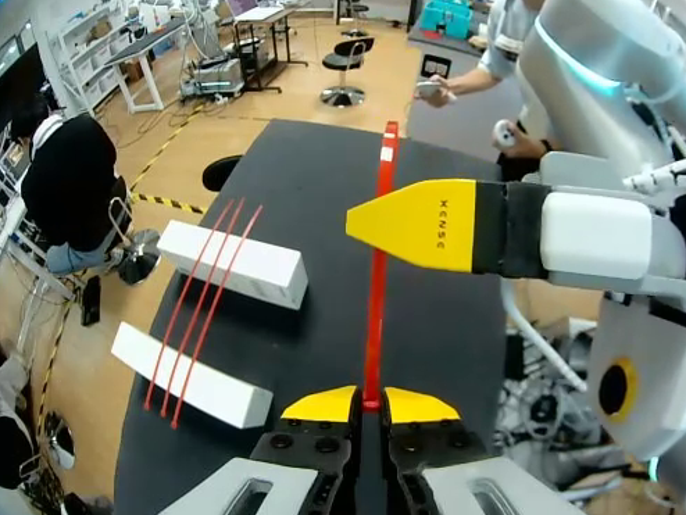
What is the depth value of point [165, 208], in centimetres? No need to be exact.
166 cm
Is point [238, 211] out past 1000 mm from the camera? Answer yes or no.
no
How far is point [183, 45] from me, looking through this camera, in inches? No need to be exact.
104 in
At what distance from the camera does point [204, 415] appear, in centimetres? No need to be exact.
43 cm
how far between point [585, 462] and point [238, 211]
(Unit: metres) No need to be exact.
1.43 m
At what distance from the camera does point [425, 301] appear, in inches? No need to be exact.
21 in
